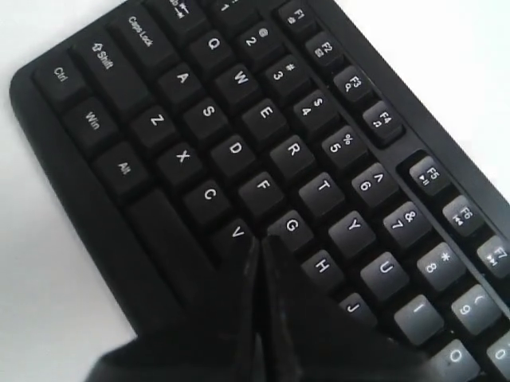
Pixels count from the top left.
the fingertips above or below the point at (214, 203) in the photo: Below
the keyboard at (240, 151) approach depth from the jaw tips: 4.8 centimetres
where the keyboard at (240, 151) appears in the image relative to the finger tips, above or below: Above
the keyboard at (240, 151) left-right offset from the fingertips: 0.7 centimetres left
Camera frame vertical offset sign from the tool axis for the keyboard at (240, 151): Up
